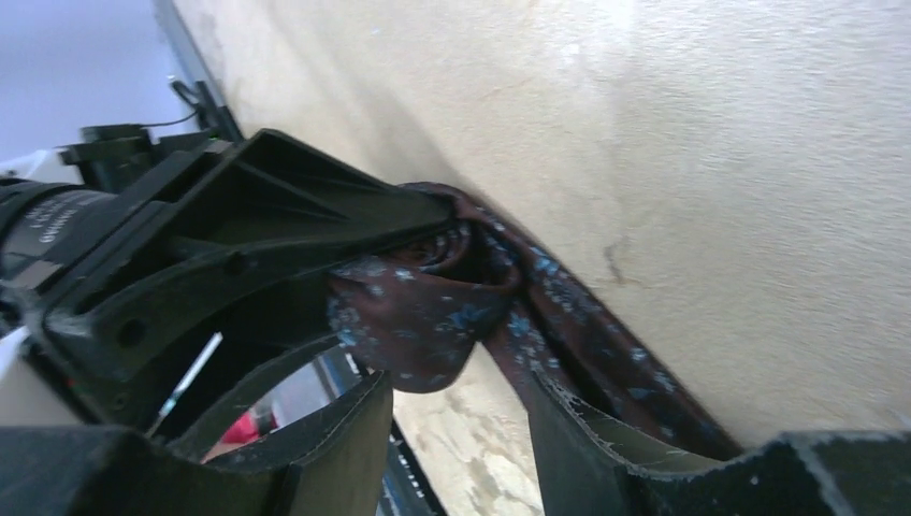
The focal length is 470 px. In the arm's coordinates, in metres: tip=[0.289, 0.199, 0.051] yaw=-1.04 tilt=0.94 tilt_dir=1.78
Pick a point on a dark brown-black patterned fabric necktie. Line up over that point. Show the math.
Dark brown-black patterned fabric necktie: pixel (466, 289)
Where the gripper would land: (547, 331)
Offset right in the image ~ -0.017 m
Offset up in the image ~ 0.018 m
Image right, in the arm's axes = (cos(yaw), sin(yaw)) = (cos(-1.04), sin(-1.04)) = (0.506, -0.862)
Image up, in the arm's axes = (-sin(yaw), cos(yaw)) = (0.862, 0.506)
Move = offset right * image right + offset up * image up = -0.017 * (0.506, -0.862) + 0.018 * (0.862, 0.506) = (0.007, 0.024) m
Target = tip + move = (0.289, 0.199) + (0.007, 0.024) = (0.296, 0.223) m
Length of the move = sqrt(0.007**2 + 0.024**2) = 0.025 m
Lined up to begin with (within 0.02 m)? 0.025 >= 0.02, so no
